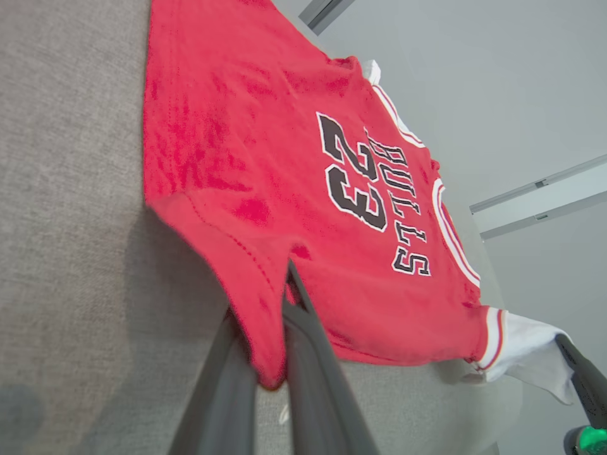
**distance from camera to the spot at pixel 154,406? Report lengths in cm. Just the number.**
11.1

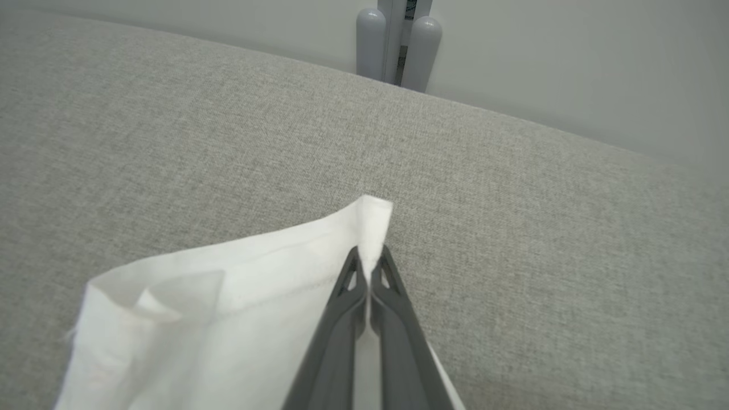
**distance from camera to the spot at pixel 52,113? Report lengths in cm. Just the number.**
13.8

